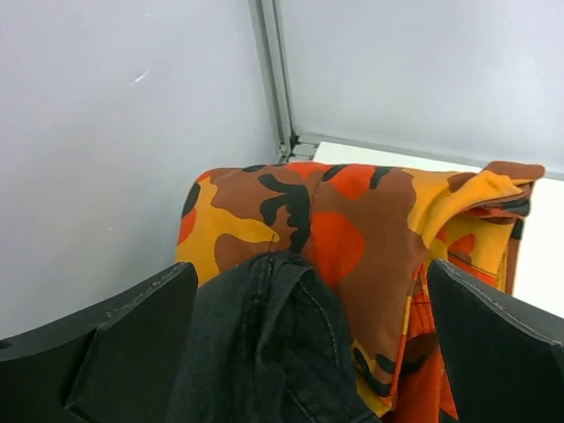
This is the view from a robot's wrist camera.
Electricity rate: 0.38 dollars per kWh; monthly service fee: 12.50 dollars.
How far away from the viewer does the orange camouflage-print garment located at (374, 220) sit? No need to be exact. I'd say 0.26 metres.
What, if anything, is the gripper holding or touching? Dark fabric, by the look of it
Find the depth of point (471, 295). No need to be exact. It's roughly 0.10 metres from the lens.
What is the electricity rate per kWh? The electricity rate is 0.38 dollars per kWh.
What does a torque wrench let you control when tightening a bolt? It lets you control how much turning force is applied to the bolt.
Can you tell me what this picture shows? Two black gripper fingers reach in from the bottom corners toward a piece of dark cloth and an orange, brown and yellow camouflage-print cloth, with plain pale panels behind them.
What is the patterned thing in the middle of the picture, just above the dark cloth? A camouflage-print cloth item
